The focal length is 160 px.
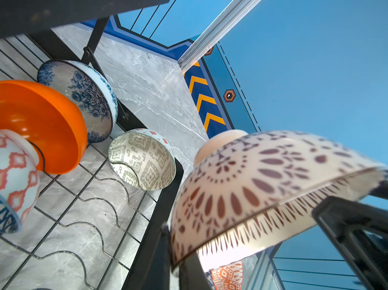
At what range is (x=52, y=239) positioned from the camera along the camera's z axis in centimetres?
19.6

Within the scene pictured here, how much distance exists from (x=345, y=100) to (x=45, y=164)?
648 millimetres

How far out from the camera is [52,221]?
0.659 feet

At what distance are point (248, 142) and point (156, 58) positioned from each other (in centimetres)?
54.3

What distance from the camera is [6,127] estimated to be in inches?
6.64

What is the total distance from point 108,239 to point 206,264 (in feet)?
0.627

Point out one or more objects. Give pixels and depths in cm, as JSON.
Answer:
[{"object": "orange bowl", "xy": [44, 125], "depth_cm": 18.4}]

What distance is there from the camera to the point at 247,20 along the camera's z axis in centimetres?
55.3

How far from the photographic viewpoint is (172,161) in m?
0.261

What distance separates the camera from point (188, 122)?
1.766ft

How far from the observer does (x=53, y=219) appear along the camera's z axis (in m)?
0.200

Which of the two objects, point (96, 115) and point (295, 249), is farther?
point (295, 249)

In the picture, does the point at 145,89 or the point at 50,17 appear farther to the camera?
the point at 145,89

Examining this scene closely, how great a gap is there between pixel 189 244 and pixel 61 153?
221mm

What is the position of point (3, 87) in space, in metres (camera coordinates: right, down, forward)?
(-0.194, -0.055, 0.143)

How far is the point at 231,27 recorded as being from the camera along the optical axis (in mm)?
581

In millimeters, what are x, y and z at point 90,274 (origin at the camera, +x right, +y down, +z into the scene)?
(-146, 171, 216)

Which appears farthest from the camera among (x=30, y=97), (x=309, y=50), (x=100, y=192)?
(x=309, y=50)
